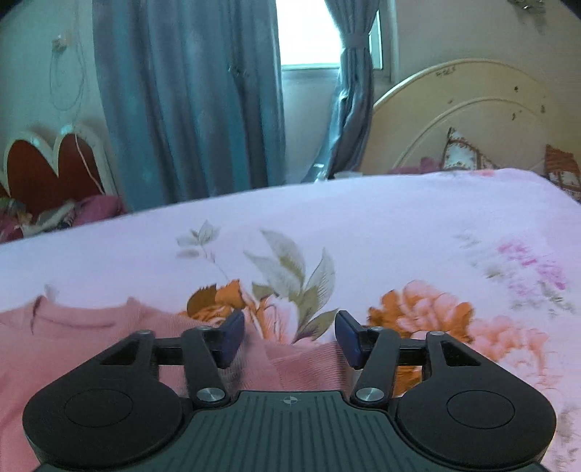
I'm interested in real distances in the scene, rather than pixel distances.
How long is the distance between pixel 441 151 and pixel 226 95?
97.3 cm

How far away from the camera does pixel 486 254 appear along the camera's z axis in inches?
8.93

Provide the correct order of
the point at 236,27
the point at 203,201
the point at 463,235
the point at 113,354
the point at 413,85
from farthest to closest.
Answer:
the point at 413,85 > the point at 236,27 > the point at 203,201 > the point at 463,235 > the point at 113,354

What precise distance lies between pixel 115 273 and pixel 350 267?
249 millimetres

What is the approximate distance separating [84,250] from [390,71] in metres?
1.270

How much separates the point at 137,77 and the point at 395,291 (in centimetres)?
123.3

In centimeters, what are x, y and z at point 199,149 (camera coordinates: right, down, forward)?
(-39.3, -43.8, 106.0)

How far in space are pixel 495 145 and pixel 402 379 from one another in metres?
1.413

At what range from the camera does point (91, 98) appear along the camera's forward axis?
0.921m

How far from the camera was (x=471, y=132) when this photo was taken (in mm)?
981

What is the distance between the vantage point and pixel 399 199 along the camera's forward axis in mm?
328

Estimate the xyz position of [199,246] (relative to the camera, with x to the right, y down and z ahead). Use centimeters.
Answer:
(-9.8, -0.5, 27.7)

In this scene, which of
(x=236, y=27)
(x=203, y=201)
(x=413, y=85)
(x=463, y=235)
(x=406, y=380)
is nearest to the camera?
(x=406, y=380)

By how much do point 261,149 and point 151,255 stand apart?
872 mm

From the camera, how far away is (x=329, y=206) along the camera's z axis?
1.057 ft

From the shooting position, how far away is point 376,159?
1.099 m

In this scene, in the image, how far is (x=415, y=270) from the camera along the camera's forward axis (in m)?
0.224

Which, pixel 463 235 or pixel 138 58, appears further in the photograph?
pixel 138 58

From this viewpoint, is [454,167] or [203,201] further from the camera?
[454,167]

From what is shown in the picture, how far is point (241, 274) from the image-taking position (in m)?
0.242

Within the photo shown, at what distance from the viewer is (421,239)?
257 millimetres

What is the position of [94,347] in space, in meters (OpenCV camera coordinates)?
(-0.169, 0.082, 0.176)

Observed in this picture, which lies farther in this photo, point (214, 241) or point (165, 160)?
point (165, 160)
